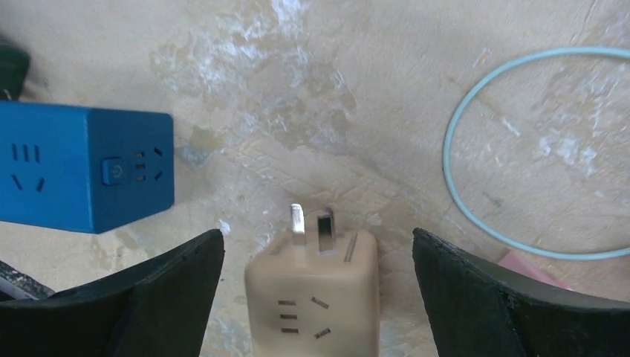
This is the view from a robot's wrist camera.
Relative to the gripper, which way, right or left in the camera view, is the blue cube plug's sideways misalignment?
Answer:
Left
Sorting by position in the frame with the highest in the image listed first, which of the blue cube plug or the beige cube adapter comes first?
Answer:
The blue cube plug
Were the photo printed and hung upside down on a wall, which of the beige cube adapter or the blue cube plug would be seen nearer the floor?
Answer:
The blue cube plug
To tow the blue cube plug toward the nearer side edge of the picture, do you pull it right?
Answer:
No
